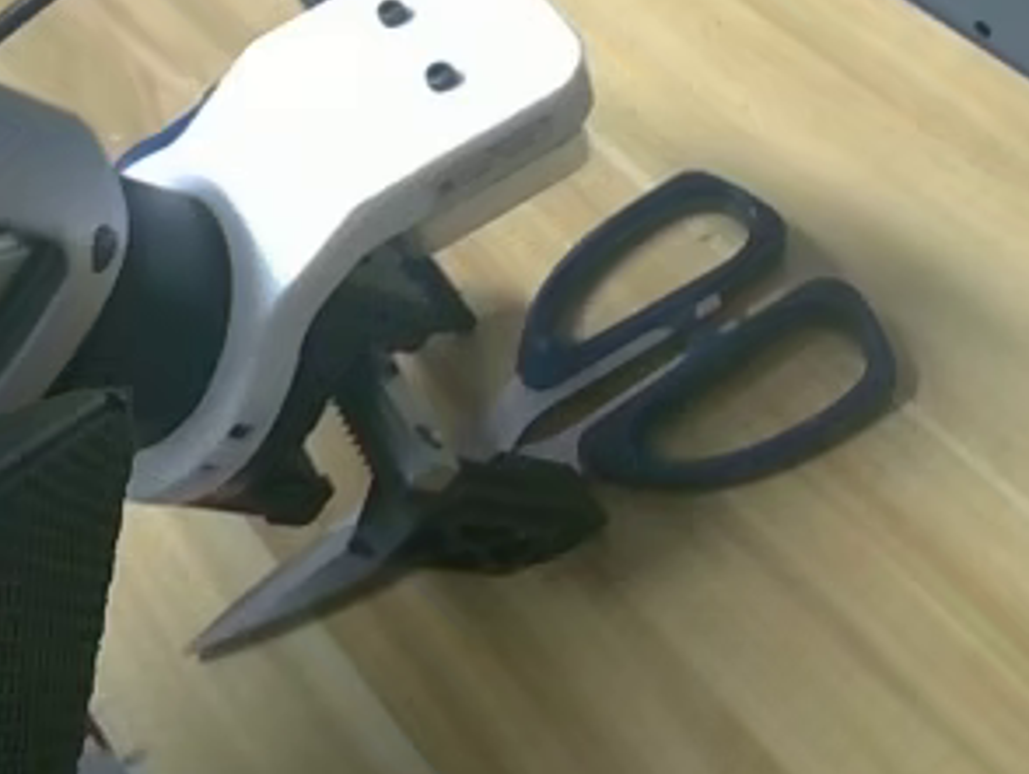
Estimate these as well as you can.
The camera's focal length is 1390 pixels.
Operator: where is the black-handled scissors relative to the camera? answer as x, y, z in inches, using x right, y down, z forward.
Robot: (2.2, 0.4, 13.4)
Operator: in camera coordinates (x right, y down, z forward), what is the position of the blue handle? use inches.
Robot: (0.9, 0.6, 13.5)
